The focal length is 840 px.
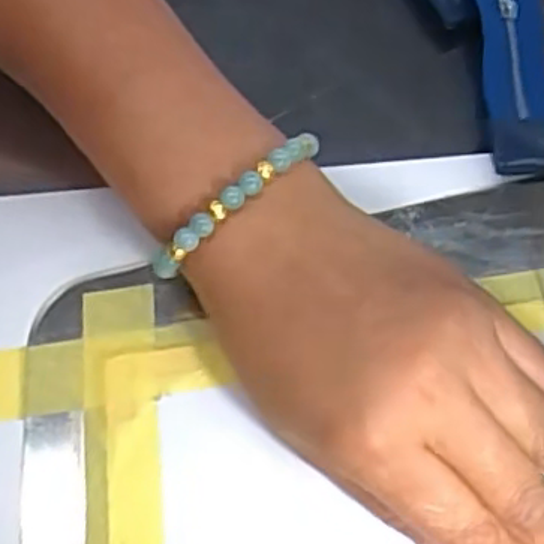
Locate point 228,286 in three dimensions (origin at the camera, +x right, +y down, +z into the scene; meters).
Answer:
(-0.013, 0.004, 0.267)

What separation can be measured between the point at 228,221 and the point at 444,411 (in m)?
0.09

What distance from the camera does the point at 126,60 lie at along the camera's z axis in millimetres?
269

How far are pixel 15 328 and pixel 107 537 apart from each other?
77 mm

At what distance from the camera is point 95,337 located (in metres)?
0.30

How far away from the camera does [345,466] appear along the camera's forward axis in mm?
235

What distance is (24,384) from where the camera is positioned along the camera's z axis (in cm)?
29.6

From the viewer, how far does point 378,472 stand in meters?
0.23

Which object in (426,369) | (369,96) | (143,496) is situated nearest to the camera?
(426,369)

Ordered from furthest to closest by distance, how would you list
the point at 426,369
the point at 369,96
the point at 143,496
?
the point at 369,96 > the point at 143,496 > the point at 426,369

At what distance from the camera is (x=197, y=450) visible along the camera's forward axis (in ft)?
0.94

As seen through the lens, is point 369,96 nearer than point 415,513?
No

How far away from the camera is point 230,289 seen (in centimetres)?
26.7

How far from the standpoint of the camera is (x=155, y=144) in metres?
0.27

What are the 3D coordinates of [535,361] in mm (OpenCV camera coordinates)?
(79, 27, 251)

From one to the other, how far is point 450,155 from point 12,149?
0.641 ft

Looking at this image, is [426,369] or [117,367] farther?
[117,367]

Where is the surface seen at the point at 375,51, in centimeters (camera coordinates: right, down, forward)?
(4.4, -9.4, 35.1)

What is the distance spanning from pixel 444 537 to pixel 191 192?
12.5cm

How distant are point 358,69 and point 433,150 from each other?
0.05 metres

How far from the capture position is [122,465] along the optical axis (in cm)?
28.4

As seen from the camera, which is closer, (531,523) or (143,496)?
(531,523)

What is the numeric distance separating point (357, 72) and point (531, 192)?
0.291 feet
